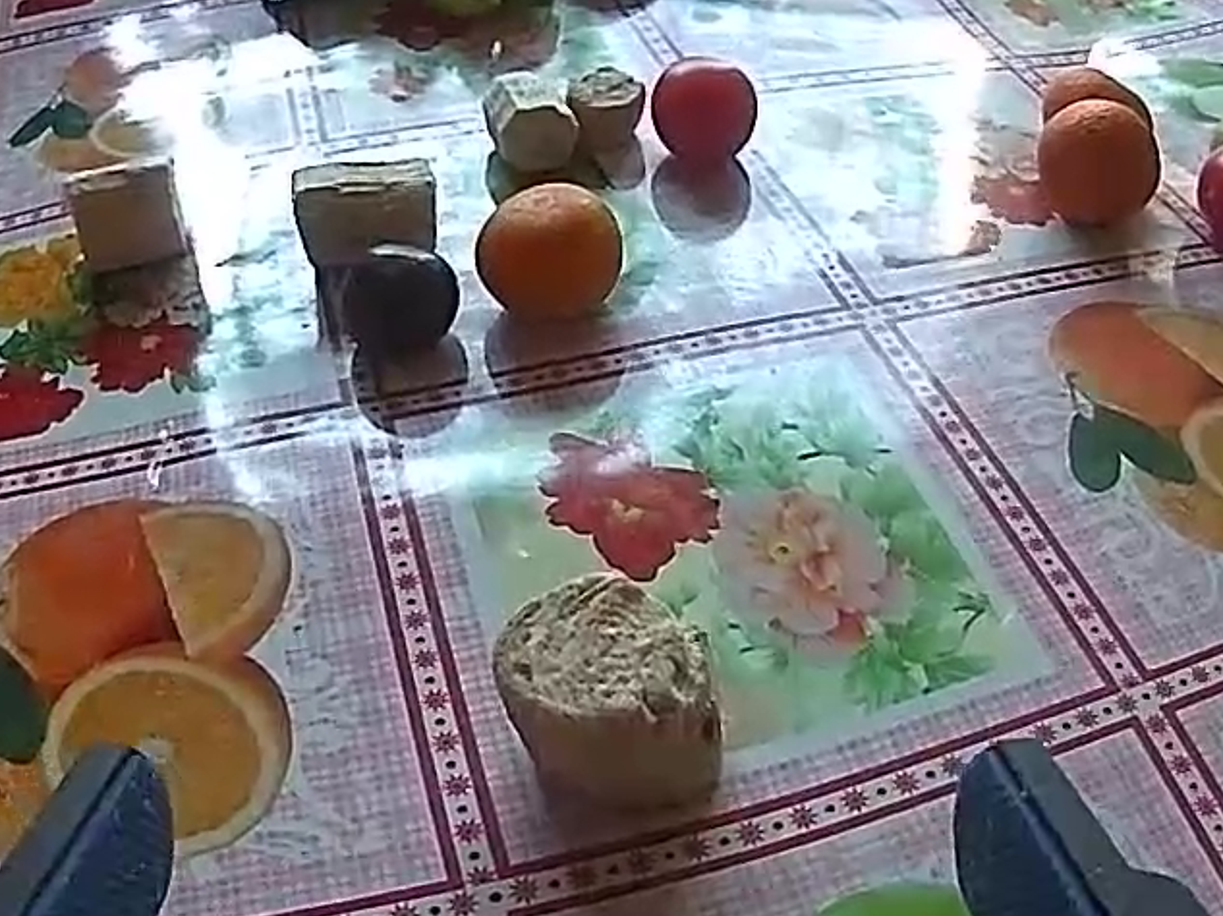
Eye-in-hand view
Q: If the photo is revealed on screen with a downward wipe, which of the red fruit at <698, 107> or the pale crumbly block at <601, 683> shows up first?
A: the red fruit
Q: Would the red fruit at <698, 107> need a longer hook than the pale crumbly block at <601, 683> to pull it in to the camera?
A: yes
